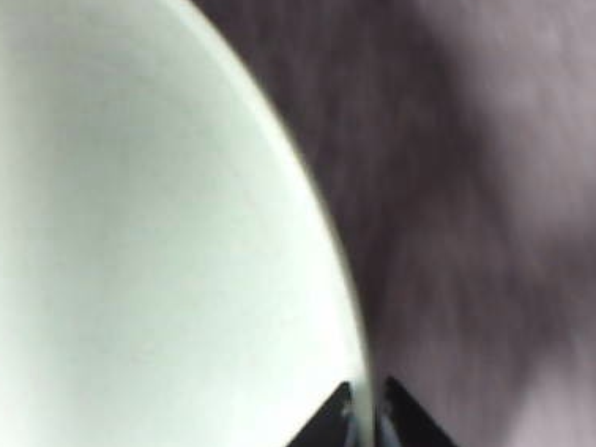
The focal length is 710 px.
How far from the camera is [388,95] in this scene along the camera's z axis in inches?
5.82

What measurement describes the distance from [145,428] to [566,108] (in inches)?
4.77

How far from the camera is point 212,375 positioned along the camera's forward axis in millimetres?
161

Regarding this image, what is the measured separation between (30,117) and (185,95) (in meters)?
0.045

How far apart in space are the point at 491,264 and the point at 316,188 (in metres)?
0.043

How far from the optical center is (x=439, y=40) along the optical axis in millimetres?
140

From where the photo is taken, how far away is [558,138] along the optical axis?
0.128 m

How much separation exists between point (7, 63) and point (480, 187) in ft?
0.369

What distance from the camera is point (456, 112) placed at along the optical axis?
5.49 inches

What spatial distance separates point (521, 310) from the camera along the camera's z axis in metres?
0.136

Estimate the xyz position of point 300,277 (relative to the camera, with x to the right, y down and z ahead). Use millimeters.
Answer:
(0, 11, 144)

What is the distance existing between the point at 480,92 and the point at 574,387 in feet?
0.197

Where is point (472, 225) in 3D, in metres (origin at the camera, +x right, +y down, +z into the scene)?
(0.035, 0.000, 0.140)

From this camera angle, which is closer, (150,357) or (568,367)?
(568,367)

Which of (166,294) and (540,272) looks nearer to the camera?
(540,272)

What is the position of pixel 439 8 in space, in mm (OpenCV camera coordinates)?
(28, -42, 139)

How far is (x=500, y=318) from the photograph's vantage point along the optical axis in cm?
13.9

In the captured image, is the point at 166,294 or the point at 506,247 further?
the point at 166,294

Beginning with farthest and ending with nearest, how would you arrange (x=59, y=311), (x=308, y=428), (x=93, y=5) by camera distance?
(x=59, y=311) > (x=93, y=5) > (x=308, y=428)

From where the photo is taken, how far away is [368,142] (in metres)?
0.152

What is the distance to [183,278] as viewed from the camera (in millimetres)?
162

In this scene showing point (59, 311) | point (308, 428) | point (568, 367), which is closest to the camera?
point (308, 428)

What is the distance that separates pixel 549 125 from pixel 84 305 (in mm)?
118
